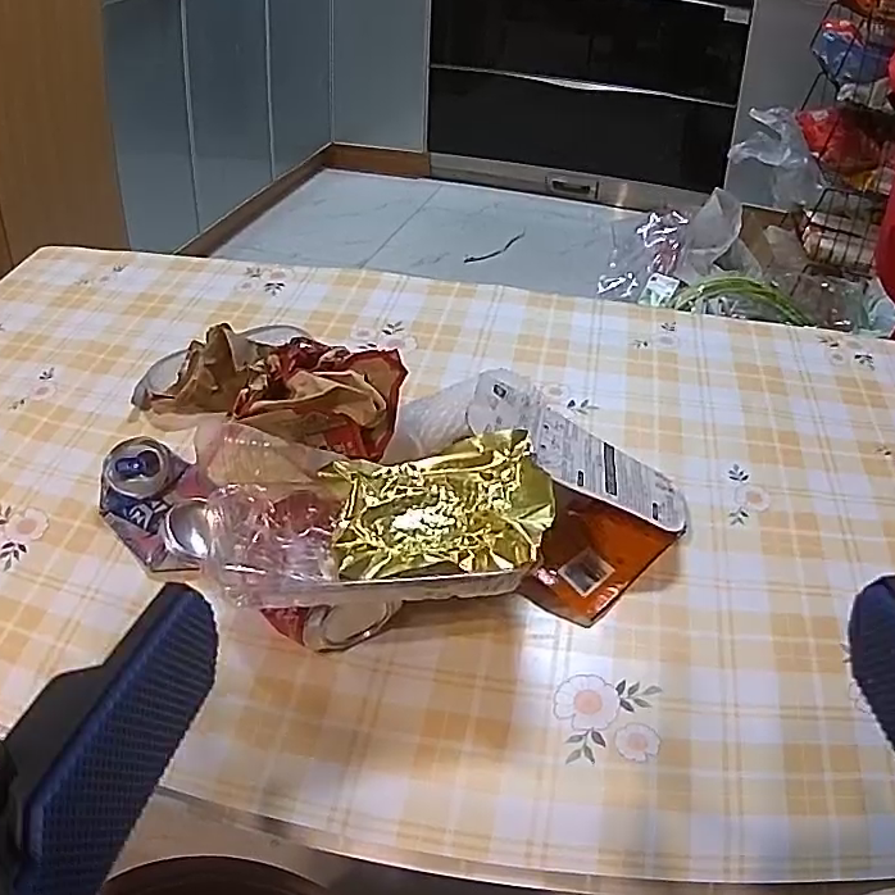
What's the actual width across the gold foil wrapper located at (473, 507)? A rough figure will do.
5 inches
Give the depth of the yellow checked floral cloth located at (695, 744) relative to the camera. A rough figure will do.
16 inches
What's the camera's distance to the oven located at (581, 60)? A rough figure will do.
83 inches
